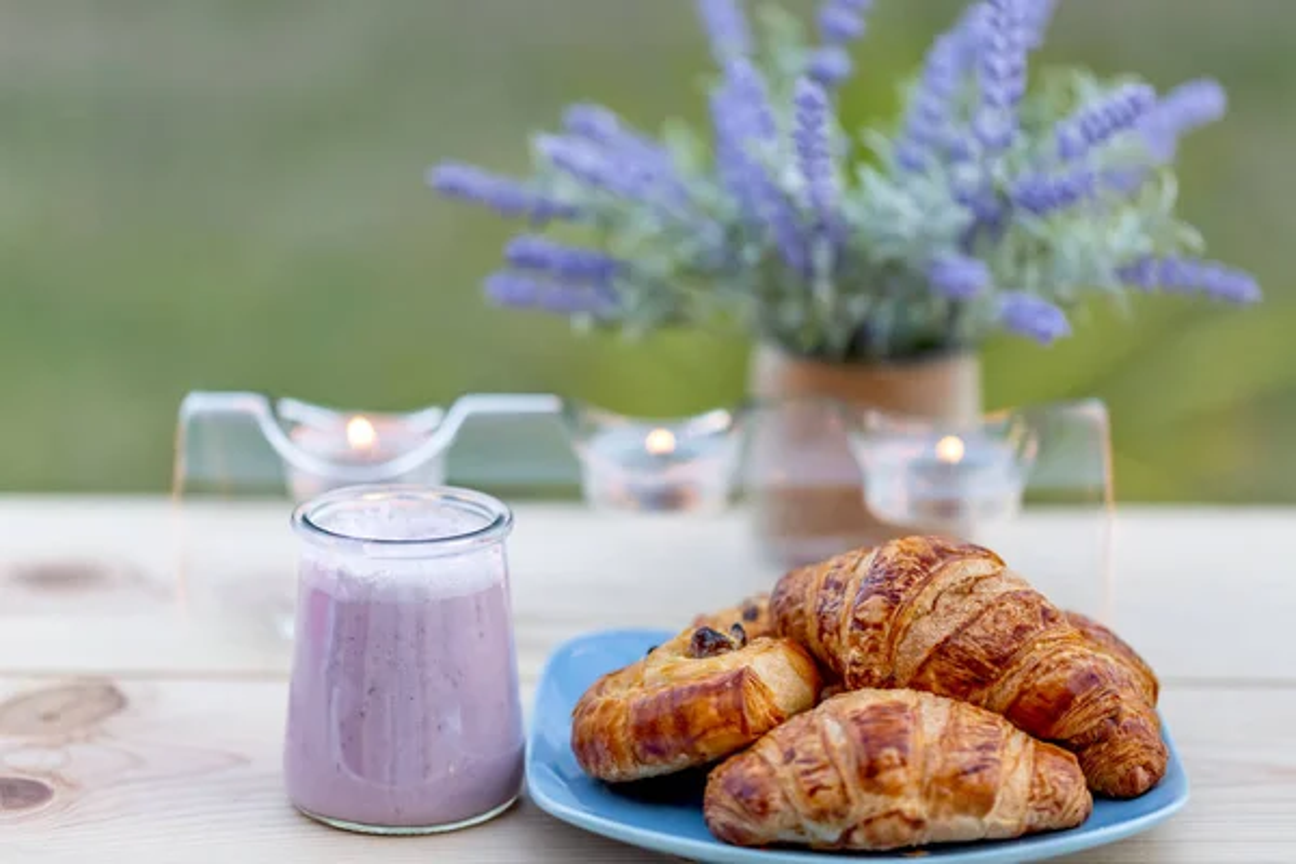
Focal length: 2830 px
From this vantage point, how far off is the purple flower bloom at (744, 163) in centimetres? 91.4 centimetres
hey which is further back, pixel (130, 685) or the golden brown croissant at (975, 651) pixel (130, 685)
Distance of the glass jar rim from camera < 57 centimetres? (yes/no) no
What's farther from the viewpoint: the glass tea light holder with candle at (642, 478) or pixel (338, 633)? the glass tea light holder with candle at (642, 478)
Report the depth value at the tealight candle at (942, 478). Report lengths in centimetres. 91.5 centimetres
